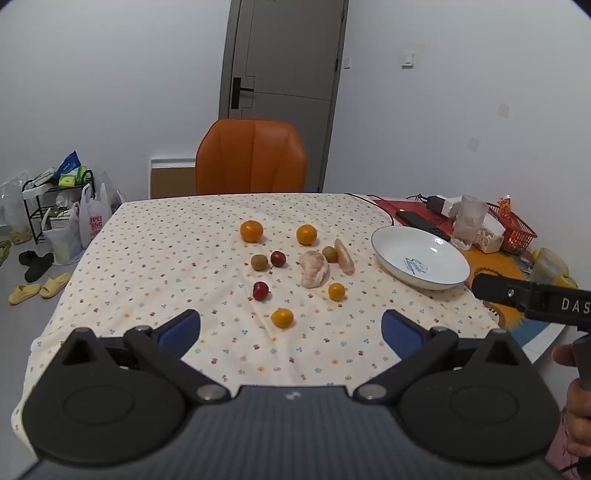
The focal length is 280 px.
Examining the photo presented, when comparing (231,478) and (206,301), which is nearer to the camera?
(231,478)

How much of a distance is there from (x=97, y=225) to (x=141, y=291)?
161.8 cm

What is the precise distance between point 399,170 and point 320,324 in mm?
1255

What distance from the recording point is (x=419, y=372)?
66mm

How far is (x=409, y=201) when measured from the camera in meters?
0.881

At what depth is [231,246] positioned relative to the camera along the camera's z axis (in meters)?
0.498

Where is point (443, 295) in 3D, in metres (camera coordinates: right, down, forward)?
(0.272, 0.088, 0.434)

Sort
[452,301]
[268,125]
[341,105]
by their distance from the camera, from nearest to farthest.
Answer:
[452,301]
[268,125]
[341,105]

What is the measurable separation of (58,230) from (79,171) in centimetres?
48.8

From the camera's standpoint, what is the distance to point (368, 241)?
57.8 cm

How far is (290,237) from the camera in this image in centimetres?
55.3

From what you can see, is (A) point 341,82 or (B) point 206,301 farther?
(A) point 341,82

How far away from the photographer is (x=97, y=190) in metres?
1.529

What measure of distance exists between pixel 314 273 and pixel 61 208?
197.9 centimetres

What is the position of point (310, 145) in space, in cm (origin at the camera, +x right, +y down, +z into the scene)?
(14.8, -81.6, 212.0)

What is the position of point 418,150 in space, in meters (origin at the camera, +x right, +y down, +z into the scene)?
(0.629, -0.475, 1.205)

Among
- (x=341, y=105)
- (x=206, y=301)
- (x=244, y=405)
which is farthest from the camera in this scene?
(x=341, y=105)

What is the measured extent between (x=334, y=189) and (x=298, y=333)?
192.5 centimetres

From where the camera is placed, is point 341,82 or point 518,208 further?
point 341,82

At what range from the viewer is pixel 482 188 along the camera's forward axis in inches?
34.09

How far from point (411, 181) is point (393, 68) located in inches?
27.10

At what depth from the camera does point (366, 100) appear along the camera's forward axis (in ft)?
5.165

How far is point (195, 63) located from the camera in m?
1.537
